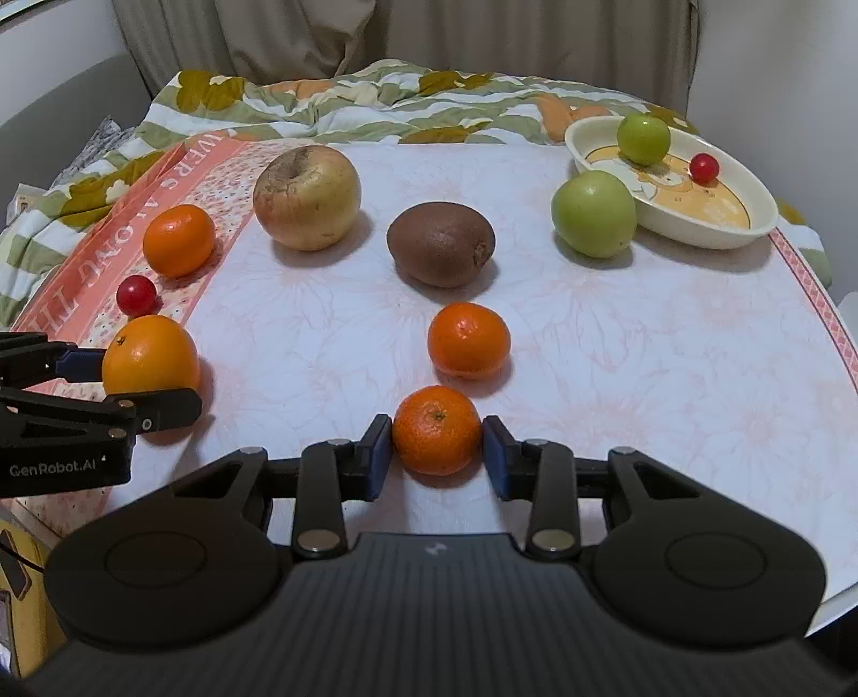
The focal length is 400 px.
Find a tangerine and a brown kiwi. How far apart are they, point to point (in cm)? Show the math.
Tangerine: pixel (436, 422), depth: about 13.1 cm
Brown kiwi: pixel (442, 243), depth: about 20.6 cm
Offset across the image: about 7.6 cm
Depth offset = 20.6 - 13.1 = 7.5 cm
Total distance = sqrt(offset across the image^2 + depth offset^2) = sqrt(7.6^2 + 7.5^2) = 10.7 cm
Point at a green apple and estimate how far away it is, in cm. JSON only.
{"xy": [594, 216], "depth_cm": 21.6}
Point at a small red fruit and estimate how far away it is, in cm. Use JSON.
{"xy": [138, 294], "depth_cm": 21.9}
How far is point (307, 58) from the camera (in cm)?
113.6
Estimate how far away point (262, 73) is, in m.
1.143
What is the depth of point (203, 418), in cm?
18.0
